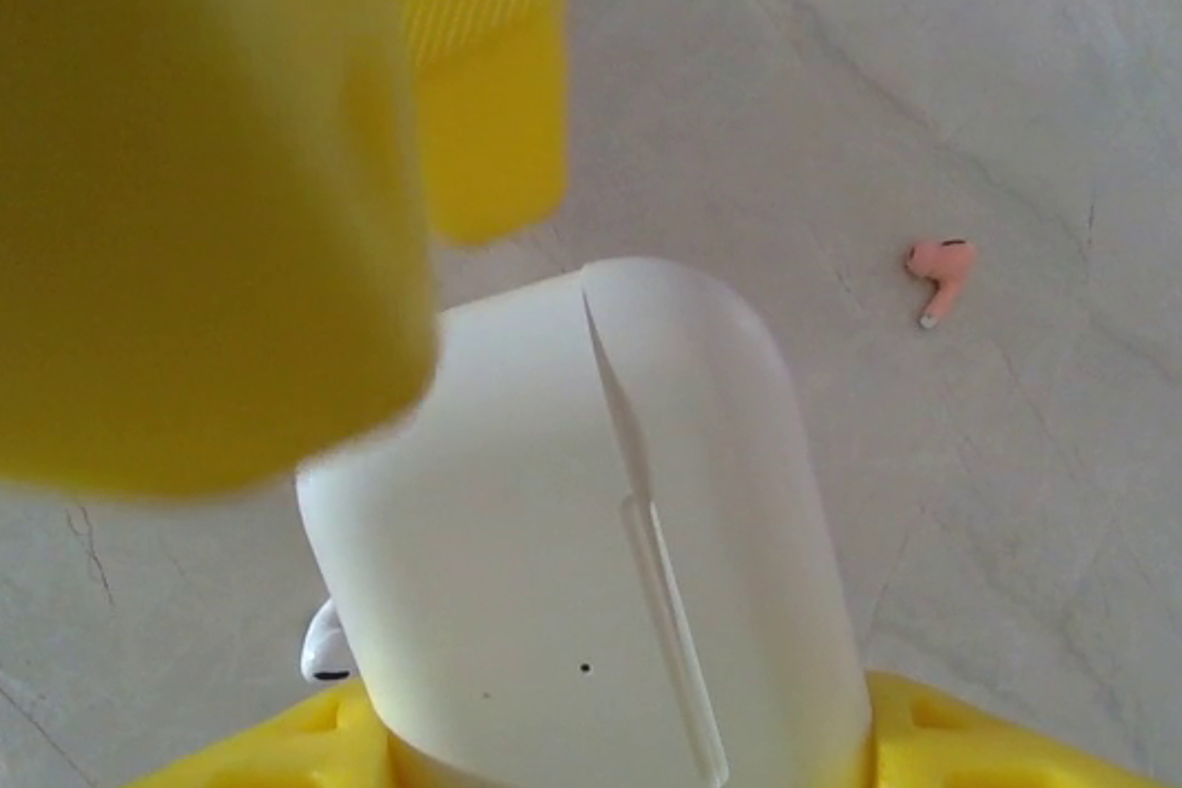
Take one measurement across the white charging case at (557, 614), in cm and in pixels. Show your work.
True size ≈ 4.0 cm
Endpoints: (365, 676), (824, 528)
Size in the image = √((824 − 365)² + (676 − 528)²) = 482 px
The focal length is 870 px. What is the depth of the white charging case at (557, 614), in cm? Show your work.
Depth = focal length × true size ÷ size in the image = 870 × 4.0 ÷ 482 = 7.2 cm
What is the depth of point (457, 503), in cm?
6.9
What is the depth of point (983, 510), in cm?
29.1
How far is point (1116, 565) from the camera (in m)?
0.30
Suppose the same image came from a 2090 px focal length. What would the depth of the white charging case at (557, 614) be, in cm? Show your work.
Depth = focal length × true size ÷ size in the image = 2090 × 4.0 ÷ 482 = 17.3 cm
